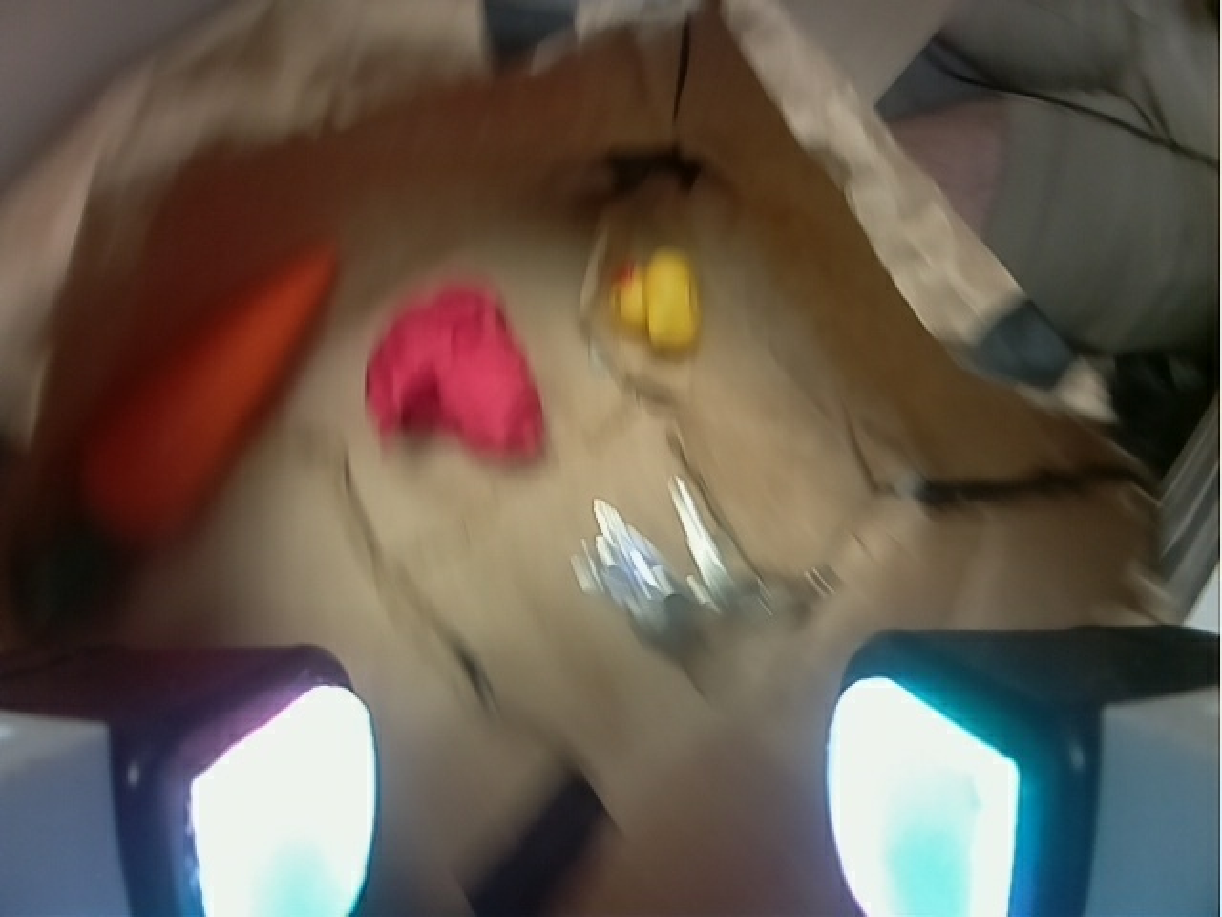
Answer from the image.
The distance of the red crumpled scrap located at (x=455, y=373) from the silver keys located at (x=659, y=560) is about 95 millimetres.
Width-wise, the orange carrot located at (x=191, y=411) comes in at 31 millimetres.
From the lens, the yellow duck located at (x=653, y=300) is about 209 millimetres away.
